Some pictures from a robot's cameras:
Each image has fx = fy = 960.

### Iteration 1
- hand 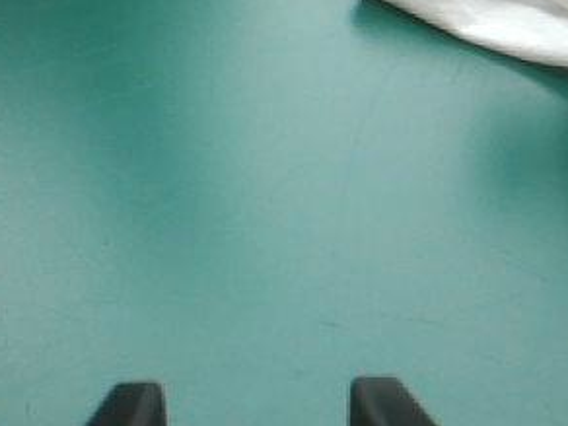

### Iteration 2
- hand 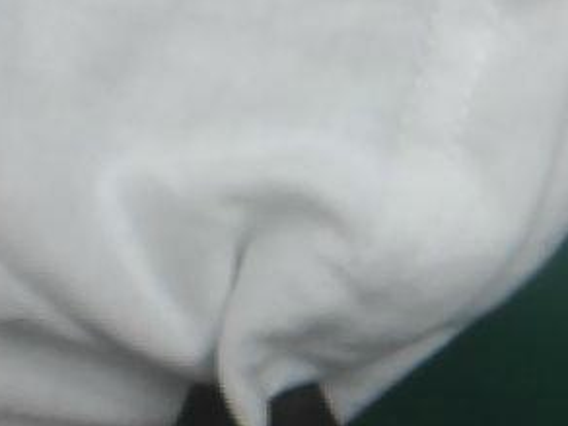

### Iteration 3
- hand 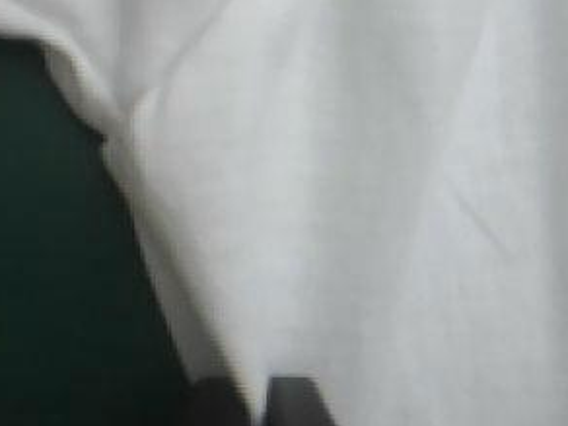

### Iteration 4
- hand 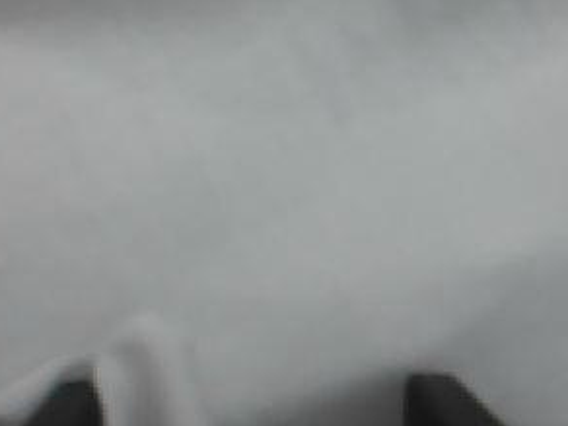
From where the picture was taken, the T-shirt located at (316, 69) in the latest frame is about 5.3 in away.
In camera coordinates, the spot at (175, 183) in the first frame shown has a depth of 16.3 in.
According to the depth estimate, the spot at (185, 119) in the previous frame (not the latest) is 4.7 in from the camera.
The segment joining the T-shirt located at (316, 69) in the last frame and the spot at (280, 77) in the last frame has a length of 0.2 in.
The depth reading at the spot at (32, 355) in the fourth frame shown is 5.1 in.
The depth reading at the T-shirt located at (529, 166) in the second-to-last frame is 5.4 in.
